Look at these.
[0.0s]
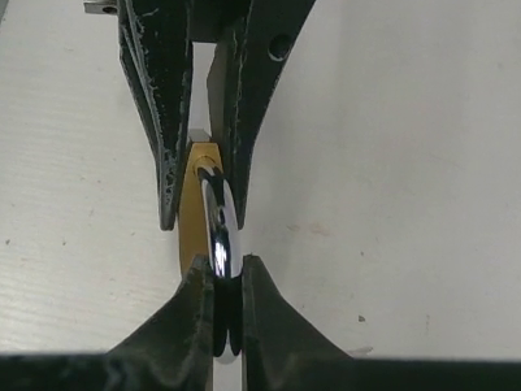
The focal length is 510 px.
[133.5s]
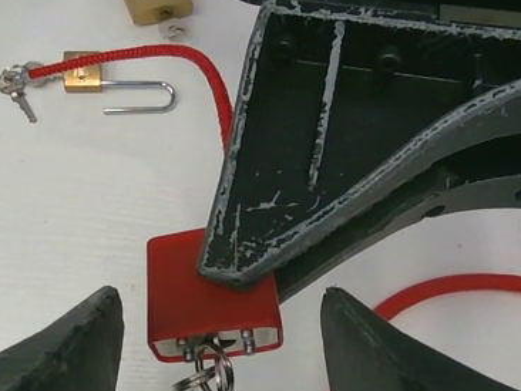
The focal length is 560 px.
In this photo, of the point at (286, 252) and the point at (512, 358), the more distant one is the point at (512, 358).
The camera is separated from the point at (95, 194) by 370 mm.
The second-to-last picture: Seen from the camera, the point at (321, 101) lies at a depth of 303 mm.
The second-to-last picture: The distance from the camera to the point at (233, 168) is 184 mm.
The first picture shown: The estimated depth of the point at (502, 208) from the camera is 299 mm.
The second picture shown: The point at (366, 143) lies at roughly 151 mm from the camera.
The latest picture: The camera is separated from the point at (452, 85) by 161 mm.
